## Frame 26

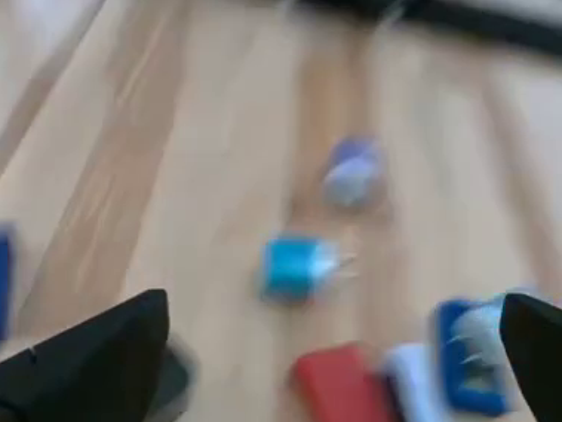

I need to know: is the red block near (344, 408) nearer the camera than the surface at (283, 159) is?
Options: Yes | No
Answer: Yes
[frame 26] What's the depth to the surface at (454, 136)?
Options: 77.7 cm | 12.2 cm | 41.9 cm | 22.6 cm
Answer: 41.9 cm
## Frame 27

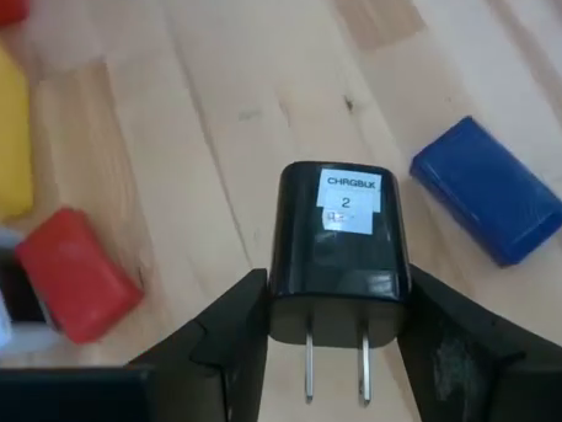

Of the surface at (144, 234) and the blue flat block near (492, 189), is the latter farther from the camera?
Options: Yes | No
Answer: No
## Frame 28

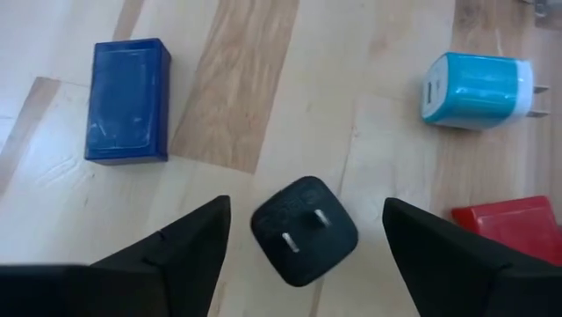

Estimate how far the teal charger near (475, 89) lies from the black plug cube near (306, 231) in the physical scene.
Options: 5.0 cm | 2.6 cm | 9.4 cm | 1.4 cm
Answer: 9.4 cm
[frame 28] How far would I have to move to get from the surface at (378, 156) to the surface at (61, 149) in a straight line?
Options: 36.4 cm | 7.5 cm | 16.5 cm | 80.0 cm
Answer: 16.5 cm
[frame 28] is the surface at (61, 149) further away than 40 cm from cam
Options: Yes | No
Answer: No
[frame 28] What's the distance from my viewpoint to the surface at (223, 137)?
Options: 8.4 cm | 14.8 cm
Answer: 14.8 cm
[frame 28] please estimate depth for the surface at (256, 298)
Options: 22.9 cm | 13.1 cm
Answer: 13.1 cm
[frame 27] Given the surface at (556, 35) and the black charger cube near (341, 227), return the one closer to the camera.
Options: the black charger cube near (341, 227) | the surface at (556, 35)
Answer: the black charger cube near (341, 227)
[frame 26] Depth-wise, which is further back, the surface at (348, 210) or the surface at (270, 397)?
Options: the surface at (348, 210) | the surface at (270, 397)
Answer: the surface at (348, 210)
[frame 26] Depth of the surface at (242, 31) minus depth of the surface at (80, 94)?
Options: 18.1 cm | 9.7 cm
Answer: 9.7 cm
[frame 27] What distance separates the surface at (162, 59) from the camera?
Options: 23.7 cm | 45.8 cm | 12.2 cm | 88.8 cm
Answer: 23.7 cm
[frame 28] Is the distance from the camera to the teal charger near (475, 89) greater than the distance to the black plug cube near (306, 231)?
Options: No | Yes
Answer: Yes
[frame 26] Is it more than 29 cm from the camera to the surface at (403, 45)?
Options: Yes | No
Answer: Yes
